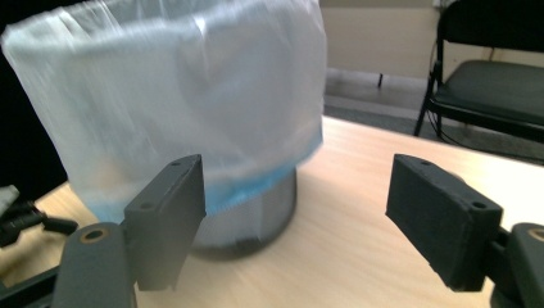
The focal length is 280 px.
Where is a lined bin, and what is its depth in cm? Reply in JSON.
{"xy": [193, 109], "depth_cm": 18.5}
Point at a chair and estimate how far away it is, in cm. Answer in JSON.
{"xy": [493, 77], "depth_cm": 103.7}
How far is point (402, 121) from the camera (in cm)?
167.0
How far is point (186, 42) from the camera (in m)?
0.159
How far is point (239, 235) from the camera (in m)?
0.320
